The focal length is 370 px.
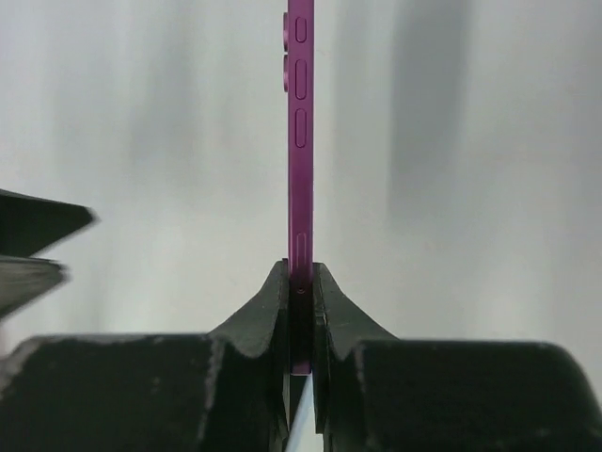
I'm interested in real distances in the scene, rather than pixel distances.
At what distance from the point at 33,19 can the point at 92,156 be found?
0.708ft

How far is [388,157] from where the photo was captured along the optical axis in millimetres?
279

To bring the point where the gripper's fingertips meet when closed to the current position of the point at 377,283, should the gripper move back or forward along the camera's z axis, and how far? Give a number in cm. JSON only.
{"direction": "forward", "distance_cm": 14.5}

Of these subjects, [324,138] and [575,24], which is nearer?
[575,24]

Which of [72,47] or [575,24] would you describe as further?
[72,47]

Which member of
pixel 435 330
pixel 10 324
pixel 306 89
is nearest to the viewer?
pixel 306 89

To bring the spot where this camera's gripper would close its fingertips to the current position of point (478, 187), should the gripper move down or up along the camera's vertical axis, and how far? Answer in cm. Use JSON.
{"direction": "up", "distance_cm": 4.5}

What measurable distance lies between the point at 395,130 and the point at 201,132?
19.5cm

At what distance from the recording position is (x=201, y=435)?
29mm

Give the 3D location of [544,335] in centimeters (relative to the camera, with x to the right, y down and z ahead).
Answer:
(15.9, 7.1, 24.2)

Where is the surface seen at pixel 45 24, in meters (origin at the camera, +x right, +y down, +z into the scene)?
(-0.339, -0.266, 0.476)

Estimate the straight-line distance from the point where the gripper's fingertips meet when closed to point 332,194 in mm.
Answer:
164

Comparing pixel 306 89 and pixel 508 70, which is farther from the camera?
pixel 508 70

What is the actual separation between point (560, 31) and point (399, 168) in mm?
125

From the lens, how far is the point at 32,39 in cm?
49.4

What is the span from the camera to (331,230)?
30.9 cm

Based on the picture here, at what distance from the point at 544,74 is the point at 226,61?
0.258 meters

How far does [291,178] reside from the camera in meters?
0.114

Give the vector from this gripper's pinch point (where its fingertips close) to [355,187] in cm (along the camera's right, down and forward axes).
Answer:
(4.1, -4.9, 14.5)

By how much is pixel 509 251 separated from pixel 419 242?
5.9 centimetres

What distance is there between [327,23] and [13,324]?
68.5 cm

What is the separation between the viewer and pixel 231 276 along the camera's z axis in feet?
1.205

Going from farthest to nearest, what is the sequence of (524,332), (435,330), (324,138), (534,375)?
(324,138)
(435,330)
(524,332)
(534,375)

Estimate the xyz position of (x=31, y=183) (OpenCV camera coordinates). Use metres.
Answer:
(-0.402, -0.066, 0.534)

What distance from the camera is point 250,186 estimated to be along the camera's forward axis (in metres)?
0.344

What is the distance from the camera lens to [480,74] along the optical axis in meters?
0.243

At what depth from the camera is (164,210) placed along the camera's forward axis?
0.404 metres
